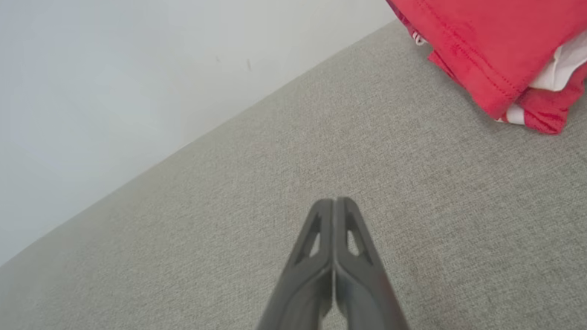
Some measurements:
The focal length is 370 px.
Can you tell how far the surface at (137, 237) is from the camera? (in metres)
Roughly 0.344 m from the viewpoint.
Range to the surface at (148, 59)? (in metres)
Its depth is about 0.579 m.
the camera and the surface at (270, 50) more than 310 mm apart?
yes
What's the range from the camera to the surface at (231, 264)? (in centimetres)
Estimated at 24.0 cm.
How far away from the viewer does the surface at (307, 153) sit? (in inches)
Around 11.0 in.
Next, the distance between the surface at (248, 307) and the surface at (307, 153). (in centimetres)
About 12.1 cm apart.
